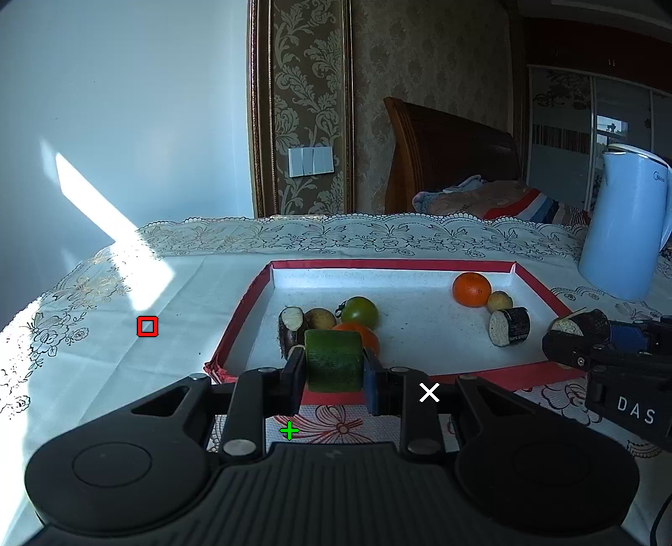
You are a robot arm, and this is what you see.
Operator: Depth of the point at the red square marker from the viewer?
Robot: 11.7 in.
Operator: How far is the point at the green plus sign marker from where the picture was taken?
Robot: 7.8 in from the camera.
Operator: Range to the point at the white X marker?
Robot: Close to 3.3 in.
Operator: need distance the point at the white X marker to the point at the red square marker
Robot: My estimate is 12.3 in.
